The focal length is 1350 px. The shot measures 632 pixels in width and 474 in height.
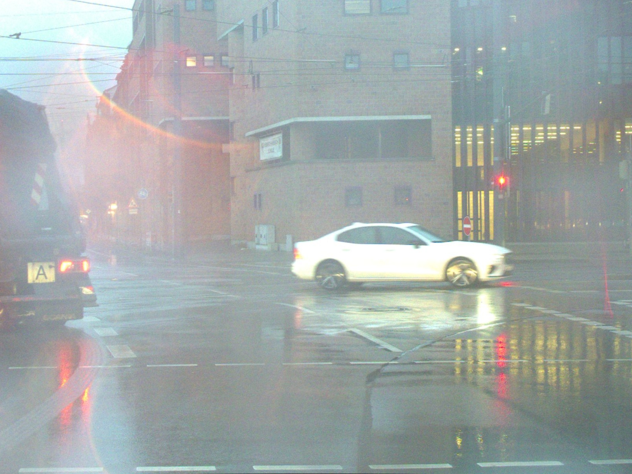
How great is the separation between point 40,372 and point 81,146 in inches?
127

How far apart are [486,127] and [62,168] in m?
49.0

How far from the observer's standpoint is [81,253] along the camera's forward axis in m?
18.9

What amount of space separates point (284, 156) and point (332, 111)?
619 cm

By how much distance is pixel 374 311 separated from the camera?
94.3 ft

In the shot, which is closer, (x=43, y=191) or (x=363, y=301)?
(x=43, y=191)

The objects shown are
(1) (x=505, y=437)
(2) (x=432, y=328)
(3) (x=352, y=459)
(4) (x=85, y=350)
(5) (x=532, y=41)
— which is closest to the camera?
(3) (x=352, y=459)

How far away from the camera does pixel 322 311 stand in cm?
2935

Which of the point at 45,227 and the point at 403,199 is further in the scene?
the point at 403,199

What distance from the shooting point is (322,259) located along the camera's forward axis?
2943 cm

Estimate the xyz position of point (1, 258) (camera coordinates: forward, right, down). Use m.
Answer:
(19.73, -4.60, 0.30)

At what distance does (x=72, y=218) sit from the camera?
1923cm

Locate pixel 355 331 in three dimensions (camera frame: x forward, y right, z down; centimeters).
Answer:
(2890, 84, 201)

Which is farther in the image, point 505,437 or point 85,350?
point 85,350

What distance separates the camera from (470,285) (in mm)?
28193

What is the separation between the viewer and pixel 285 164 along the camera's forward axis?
70858mm

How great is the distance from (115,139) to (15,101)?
148 centimetres

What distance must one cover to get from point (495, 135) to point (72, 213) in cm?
4862

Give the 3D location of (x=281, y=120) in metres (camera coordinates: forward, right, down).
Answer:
(72.35, -1.82, -6.20)

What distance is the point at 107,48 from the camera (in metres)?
19.2

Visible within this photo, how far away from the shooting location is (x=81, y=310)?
62.0 feet

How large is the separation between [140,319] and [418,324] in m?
10.8

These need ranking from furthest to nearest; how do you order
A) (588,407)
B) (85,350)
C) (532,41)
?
(532,41) → (588,407) → (85,350)
